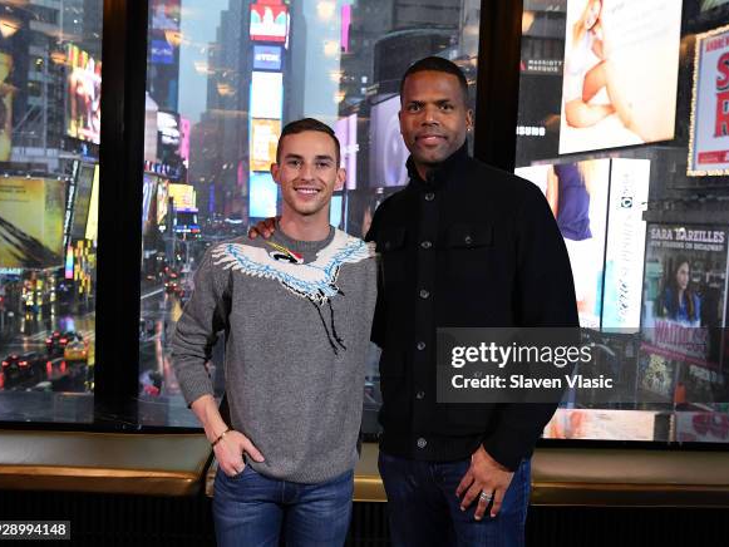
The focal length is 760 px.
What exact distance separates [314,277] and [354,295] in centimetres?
9

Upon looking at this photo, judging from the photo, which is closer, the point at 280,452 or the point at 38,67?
the point at 280,452

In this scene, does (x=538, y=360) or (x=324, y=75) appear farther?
(x=324, y=75)

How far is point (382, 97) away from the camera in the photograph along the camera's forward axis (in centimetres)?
276

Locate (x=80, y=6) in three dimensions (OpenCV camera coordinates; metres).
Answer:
(-1.02, -0.96, 2.74)

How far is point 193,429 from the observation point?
271 cm

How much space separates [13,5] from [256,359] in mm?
2015

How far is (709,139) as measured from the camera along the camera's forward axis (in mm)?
2743

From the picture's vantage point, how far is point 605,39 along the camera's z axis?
2.76 m

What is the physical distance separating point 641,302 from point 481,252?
1527mm

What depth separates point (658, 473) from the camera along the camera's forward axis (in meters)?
2.45

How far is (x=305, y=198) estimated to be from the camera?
1.49 m

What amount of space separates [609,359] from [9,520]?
2120mm

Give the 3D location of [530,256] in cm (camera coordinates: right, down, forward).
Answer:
(31, -3, 143)

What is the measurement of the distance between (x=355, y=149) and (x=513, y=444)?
1.62m

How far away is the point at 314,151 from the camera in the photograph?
1481 mm

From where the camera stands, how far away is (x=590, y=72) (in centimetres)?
279

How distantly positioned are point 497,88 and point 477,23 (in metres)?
0.25

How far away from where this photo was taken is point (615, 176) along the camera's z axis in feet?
8.98

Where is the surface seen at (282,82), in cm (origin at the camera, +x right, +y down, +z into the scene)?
(-30, -70, 278)

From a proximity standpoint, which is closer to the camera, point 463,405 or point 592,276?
point 463,405
